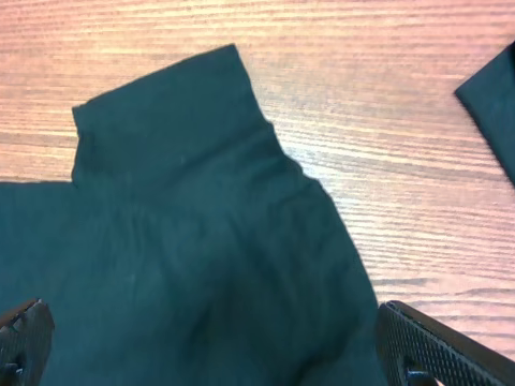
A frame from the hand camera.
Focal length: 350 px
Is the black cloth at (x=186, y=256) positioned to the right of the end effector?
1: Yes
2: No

2

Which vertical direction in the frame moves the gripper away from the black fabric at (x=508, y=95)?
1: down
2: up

1

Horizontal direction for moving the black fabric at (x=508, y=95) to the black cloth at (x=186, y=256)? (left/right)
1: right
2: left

2

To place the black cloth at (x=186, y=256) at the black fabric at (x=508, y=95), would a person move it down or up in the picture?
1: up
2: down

1

